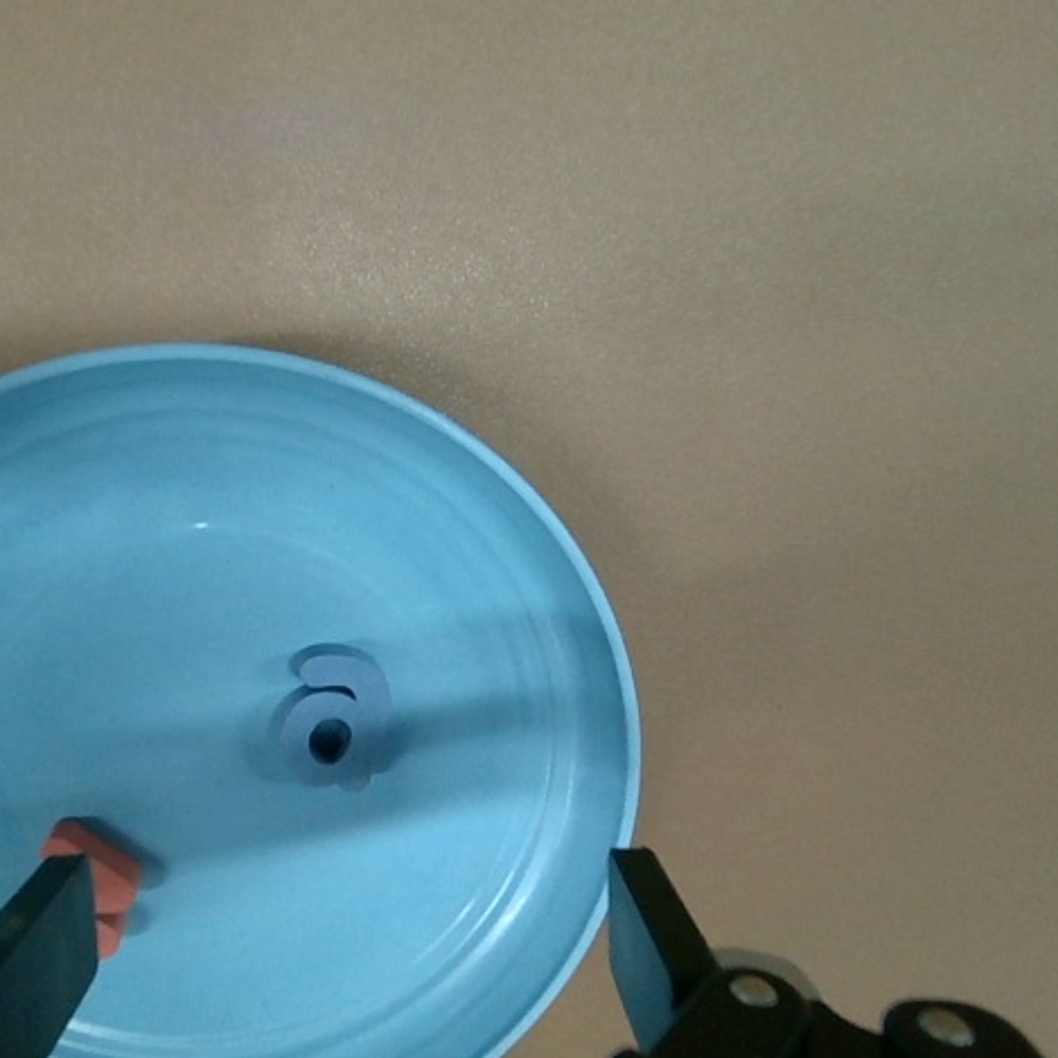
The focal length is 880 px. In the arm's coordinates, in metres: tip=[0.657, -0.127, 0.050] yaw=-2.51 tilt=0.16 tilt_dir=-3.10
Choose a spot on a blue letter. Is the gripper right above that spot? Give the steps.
Blue letter: at (337, 723)
Where the gripper would land: (338, 761)
Gap right in the image ≈ 0.001 m
Gap up in the image ≈ 0.008 m
Image right, in the arm's axes = (cos(yaw), sin(yaw)) = (cos(-2.51), sin(-2.51)) = (-0.807, -0.590)
Image up, in the arm's axes = (-sin(yaw), cos(yaw)) = (0.590, -0.807)
Move = gap right × image right + gap up × image up = 0.001 × (-0.807, -0.590) + 0.008 × (0.590, -0.807) = (0.004, -0.007) m
Goal = tip + move = (0.657, -0.127) + (0.004, -0.007) = (0.661, -0.134) m
Length of the move = √(0.004² + (-0.007)²) = 0.008 m
Lined up (within 0.02 m)? 0.008 < 0.02, so yes
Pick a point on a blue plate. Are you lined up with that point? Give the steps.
Blue plate: at (23, 589)
Where the gripper would land: (338, 761)
Gap right in the image ≈ -0.068 m
Gap up in the image ≈ 0.043 m
Image right, in the arm's axes = (cos(yaw), sin(yaw)) = (cos(-2.51), sin(-2.51)) = (-0.807, -0.590)
Image up, in the arm's axes = (-sin(yaw), cos(yaw)) = (0.590, -0.807)
Move = gap right × image right + gap up × image up = -0.068 × (-0.807, -0.590) + 0.043 × (0.590, -0.807) = (0.080, 0.005) m
Goal = tip + move = (0.657, -0.127) + (0.080, 0.005) = (0.737, -0.122) m
Length of the move = √(0.080² + 0.005²) = 0.080 m
Lined up (within 0.02 m)? 0.080 ≥ 0.02, so no
